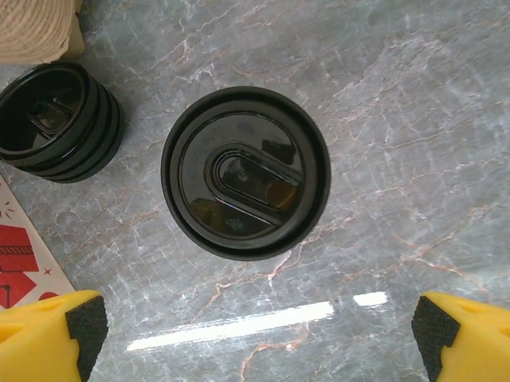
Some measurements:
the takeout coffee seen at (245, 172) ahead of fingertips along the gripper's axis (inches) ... 3
